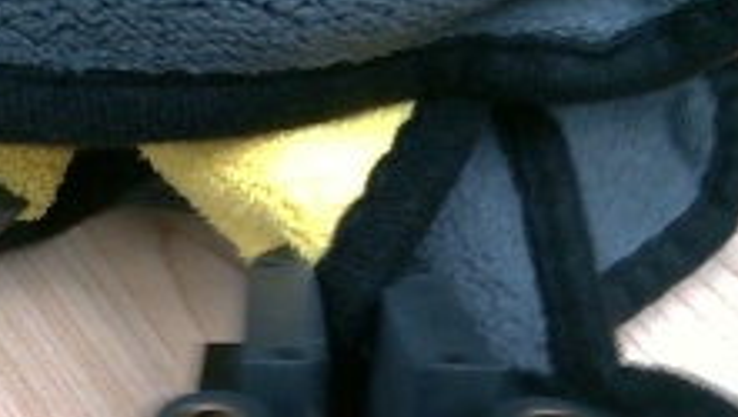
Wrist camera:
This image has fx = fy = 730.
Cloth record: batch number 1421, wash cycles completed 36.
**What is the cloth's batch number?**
Batch number 1421

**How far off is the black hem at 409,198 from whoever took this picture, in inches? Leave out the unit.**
3.8

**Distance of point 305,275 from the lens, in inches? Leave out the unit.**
3.7

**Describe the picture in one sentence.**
A dark gripper is positioned at a folded, fuzzy grey and yellow cloth with black edging, lying on a pale wooden surface.

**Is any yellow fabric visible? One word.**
Yes

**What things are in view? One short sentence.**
Grey and yellow fuzzy cloth with black edging, a dark two-fingered gripper, and a light wooden surface.

